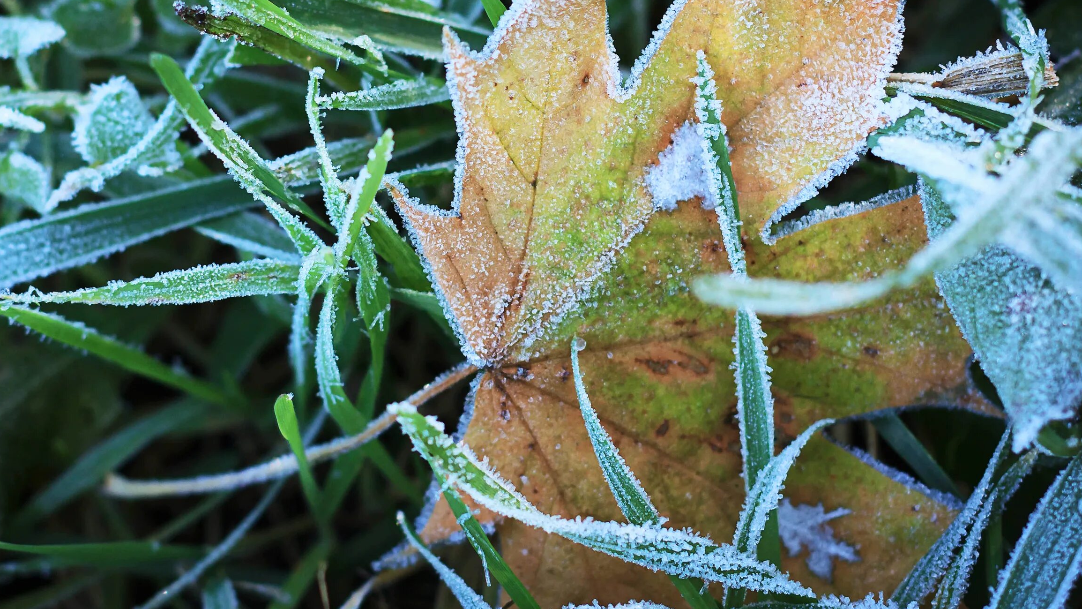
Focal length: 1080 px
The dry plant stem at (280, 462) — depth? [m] That's 0.166 m.
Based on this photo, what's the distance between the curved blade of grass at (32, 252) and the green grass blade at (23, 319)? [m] That's roughly 0.020 m.
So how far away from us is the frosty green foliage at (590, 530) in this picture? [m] 0.138 m or so.
